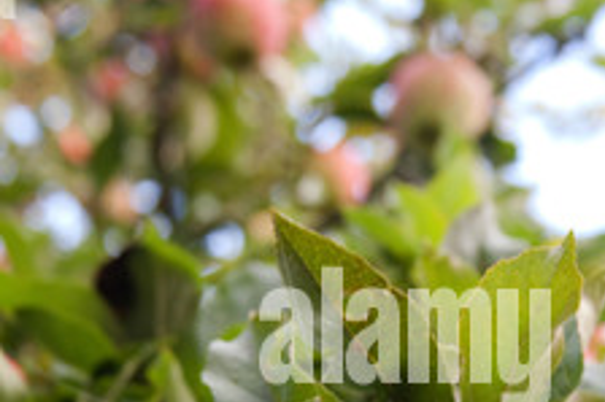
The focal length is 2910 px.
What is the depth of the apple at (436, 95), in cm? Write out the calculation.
Endpoints: (392, 95), (494, 95)
Physical size ≈ 6.4 cm
Apparent size = 494 - 392 = 102 px
Distance from the camera = focal length × physical size / apparent size = 2910 × 6.4 / 102 = 182.6 cm
